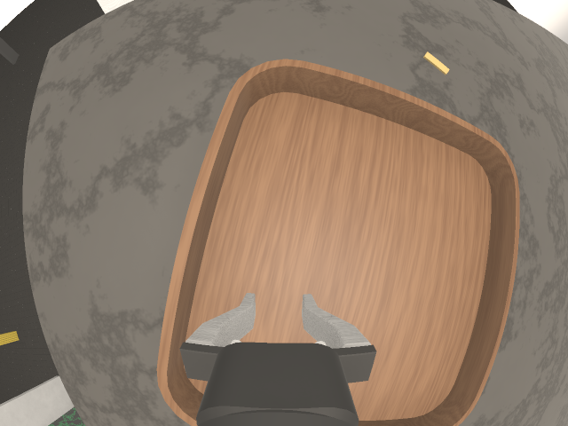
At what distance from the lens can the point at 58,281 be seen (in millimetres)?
156

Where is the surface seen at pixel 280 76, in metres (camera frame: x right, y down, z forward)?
(-0.003, -0.102, 0.167)

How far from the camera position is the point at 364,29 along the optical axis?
0.21 metres

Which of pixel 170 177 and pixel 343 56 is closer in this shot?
pixel 170 177

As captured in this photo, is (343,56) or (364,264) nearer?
(364,264)

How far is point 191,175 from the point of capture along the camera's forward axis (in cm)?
17.7

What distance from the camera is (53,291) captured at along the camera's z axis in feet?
0.51

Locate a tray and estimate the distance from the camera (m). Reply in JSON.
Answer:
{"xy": [351, 237], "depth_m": 0.173}

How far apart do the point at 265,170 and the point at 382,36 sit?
20.8 cm

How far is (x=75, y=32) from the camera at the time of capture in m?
0.20

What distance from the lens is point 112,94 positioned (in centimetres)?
18.5

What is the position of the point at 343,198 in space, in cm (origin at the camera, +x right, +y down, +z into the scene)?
(4.4, -1.1, 17.7)

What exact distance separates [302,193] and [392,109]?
10.1cm

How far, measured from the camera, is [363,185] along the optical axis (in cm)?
17.9

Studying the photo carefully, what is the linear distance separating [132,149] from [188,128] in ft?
0.17

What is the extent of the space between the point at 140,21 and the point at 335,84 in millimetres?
257

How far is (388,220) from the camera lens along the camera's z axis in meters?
0.18
